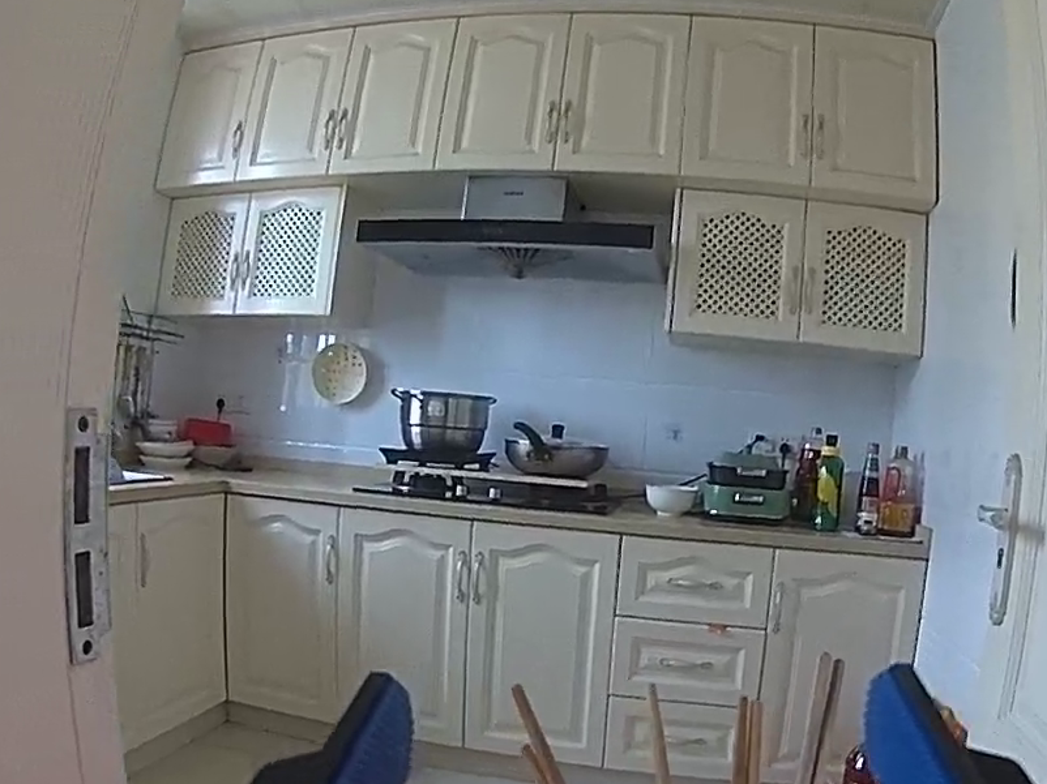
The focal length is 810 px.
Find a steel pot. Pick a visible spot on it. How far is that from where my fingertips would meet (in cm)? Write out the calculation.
Where the fingertips would meet: at (631, 687), depth ~ 13.1 cm
Steel pot: at (443, 425), depth ~ 237.9 cm
Ahead = object depth - fingertip depth = 237.9 - 13.1 = 224.8 cm
Right of the fingertips ~ -57.2 cm
Down from the fingertips ~ -19.0 cm
Straight-line distance = sqrt(ahead**2 + right**2 + down**2) = sqrt(224.8**2 + (-57.2)**2 + (-19.0)**2) = 232.7 cm
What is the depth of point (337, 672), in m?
2.22
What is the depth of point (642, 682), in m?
2.13
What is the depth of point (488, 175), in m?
2.27
